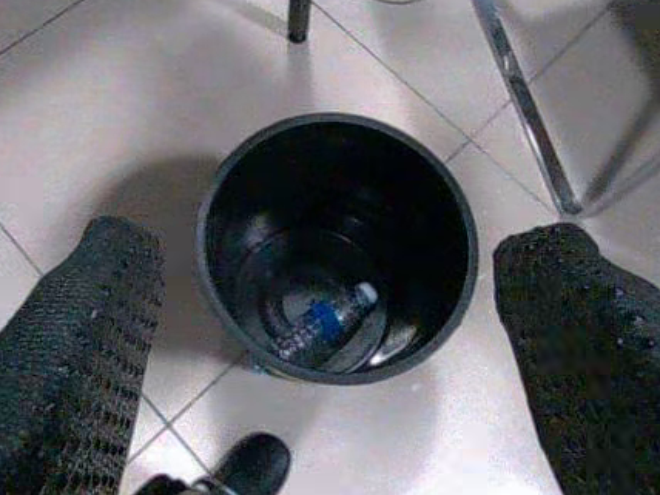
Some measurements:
Measure how far pixel (486, 491) and pixel (410, 460) are from each other. [cm] -> 8.6 cm
Measure how far pixel (261, 284) and pixel (520, 162) are from each other. [cm] -> 38.1 cm
Measure how far pixel (468, 386) and pixel (444, 74) are from each other. [cm] -> 41.1 cm
which one is more distant pixel (486, 491) or pixel (520, 162) -> Pixel (520, 162)
I'm trying to figure out how much farther back pixel (444, 74) is than pixel (261, 284). Any idea? [cm] -> 13.7 cm
what is distance of pixel (410, 460) to the camera
[cm] -> 70.7 cm
Which one is more distant from the lens: pixel (468, 386) or pixel (258, 161)? -> Pixel (468, 386)
